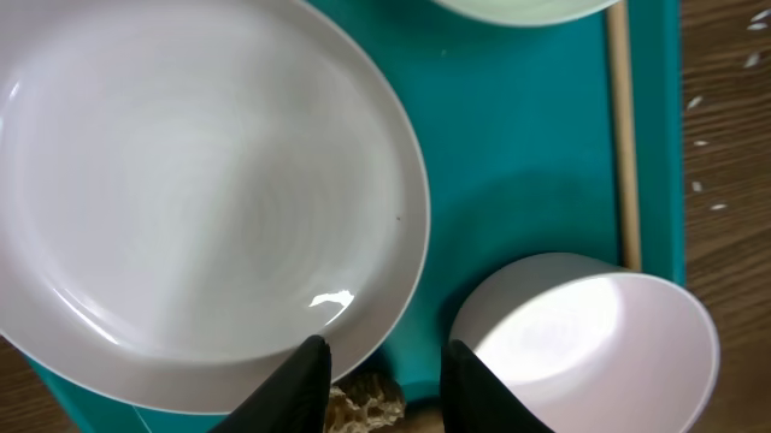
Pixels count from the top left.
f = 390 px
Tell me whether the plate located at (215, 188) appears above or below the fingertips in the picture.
above

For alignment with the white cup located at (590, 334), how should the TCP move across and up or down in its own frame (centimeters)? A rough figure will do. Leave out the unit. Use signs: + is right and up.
11, -8

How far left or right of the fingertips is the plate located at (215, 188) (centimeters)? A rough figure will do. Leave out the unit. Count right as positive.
-7

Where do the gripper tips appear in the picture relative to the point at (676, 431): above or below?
above

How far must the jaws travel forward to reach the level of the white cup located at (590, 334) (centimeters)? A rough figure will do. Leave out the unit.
9

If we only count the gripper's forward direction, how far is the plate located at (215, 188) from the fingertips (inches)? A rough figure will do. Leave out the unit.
3

